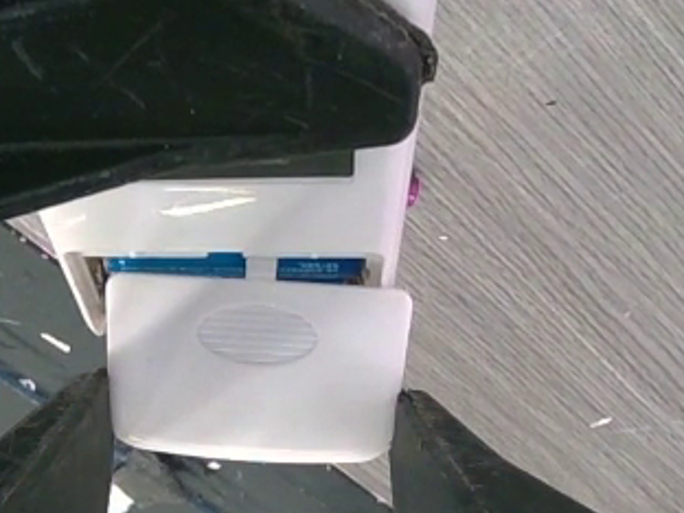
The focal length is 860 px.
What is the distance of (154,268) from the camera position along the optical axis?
136 mm

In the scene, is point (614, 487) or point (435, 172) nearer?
point (435, 172)

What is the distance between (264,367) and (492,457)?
4.8 centimetres

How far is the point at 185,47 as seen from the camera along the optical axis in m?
0.083

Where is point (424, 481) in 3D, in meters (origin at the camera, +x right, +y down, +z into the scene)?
(0.010, 0.028, 0.107)

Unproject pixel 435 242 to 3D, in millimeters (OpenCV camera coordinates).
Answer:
(32, -5, 307)

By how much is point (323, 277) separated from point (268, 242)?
0.014 metres

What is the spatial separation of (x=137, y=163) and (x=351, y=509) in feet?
1.039

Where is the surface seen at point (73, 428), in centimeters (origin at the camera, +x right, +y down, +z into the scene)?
(-3.6, 2.3, 11.1)

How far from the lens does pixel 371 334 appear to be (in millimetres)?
142

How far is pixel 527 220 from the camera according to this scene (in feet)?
0.992

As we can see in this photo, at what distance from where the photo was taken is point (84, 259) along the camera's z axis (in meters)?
0.130

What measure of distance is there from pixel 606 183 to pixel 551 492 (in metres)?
0.216

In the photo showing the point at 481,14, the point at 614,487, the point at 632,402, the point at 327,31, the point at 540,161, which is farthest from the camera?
the point at 614,487

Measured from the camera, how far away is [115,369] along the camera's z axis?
0.467 ft

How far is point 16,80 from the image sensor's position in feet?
0.277

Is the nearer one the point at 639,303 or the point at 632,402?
the point at 639,303

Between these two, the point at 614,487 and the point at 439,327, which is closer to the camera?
the point at 439,327

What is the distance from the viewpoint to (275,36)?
82 mm

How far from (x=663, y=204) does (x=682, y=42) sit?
0.185 feet

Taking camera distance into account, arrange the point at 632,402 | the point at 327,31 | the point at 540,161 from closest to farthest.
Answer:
1. the point at 327,31
2. the point at 540,161
3. the point at 632,402

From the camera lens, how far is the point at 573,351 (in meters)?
0.334

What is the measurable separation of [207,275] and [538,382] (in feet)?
0.765
